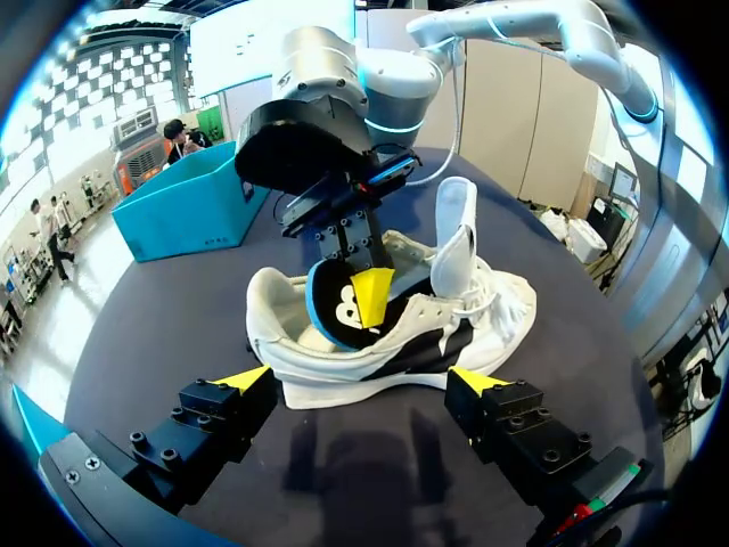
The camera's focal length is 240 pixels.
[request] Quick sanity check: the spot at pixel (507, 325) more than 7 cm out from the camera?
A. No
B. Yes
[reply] B.
